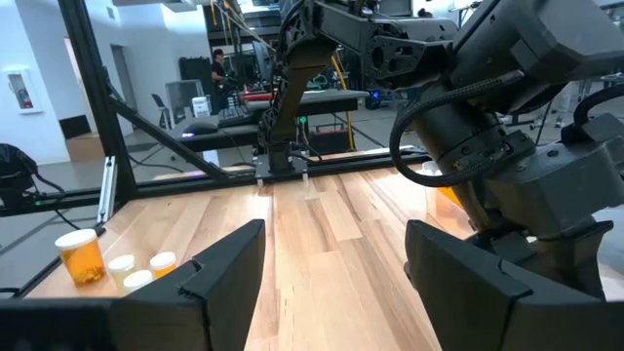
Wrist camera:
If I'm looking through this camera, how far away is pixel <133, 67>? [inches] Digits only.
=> 181.3
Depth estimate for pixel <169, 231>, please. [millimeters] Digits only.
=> 558
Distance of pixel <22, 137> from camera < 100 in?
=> Nope
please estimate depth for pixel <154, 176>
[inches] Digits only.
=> 32.0
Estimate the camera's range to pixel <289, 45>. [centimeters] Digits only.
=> 46.5
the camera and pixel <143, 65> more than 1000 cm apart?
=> Nope
